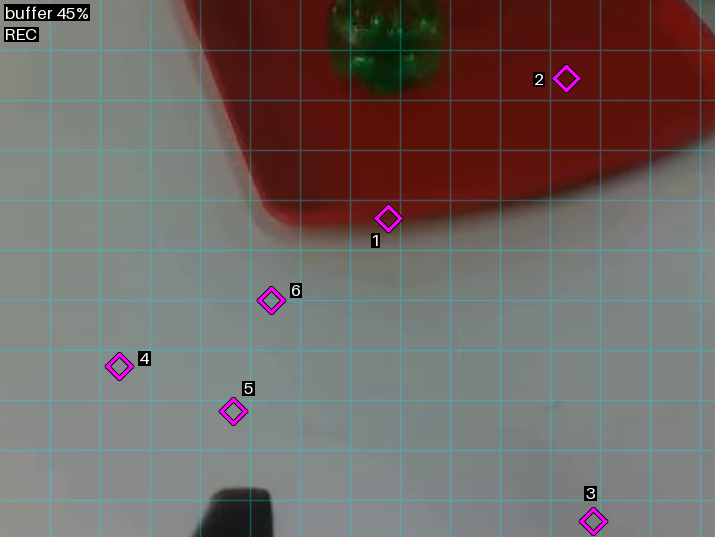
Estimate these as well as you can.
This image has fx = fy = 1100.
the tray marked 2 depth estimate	59.0 centimetres
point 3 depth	43.5 centimetres
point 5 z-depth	46.7 centimetres
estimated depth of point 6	50.4 centimetres
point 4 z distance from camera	48.2 centimetres
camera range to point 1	53.4 centimetres
